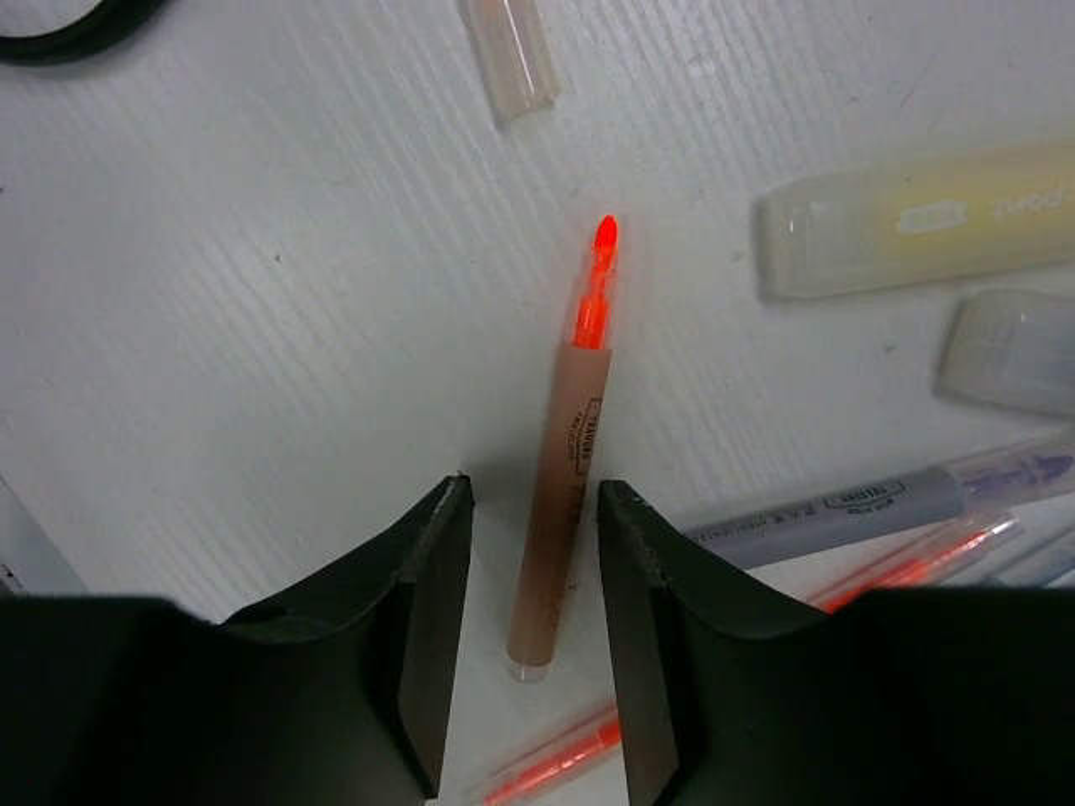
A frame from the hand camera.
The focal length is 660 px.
Q1. If you scanned the image starting at its left edge, which would you reach last, the thin red pen @ (907, 563) or the orange pen @ (571, 422)?
A1. the thin red pen

Q2. From the camera's view, which way should the thin red pen @ (907, 563) be slid if it is meant to get closer to the orange pen @ (571, 422) sideways: left or right?
A2. left

Q3. Scanning this photo from bottom to top, which of the orange pen @ (571, 422) or the thin red pen @ (907, 563) do you reach last?
A3. the orange pen

Q4. Using screen coordinates where y increases downward, is the dy needed to move a cursor from the thin red pen @ (907, 563) to the orange pen @ (571, 422) negative or positive?
A4. negative

